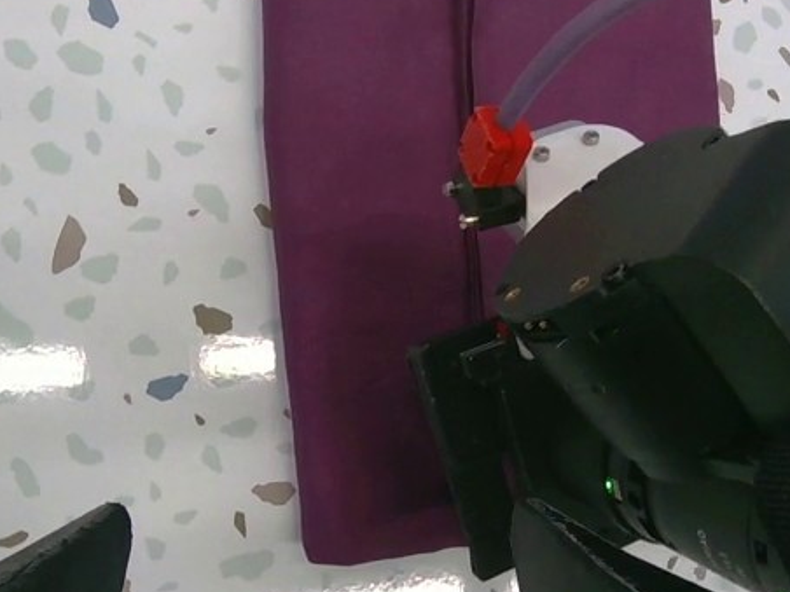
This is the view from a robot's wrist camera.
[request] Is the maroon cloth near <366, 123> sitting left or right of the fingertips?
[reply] The maroon cloth near <366, 123>? right.
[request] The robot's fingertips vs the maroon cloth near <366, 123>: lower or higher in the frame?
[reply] In the frame, the robot's fingertips appear lower than the maroon cloth near <366, 123>.
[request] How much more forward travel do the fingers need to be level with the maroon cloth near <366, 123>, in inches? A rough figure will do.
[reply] Approximately 9 in.
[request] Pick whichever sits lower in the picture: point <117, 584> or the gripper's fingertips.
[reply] In the picture, point <117, 584> appears lower than the gripper's fingertips.
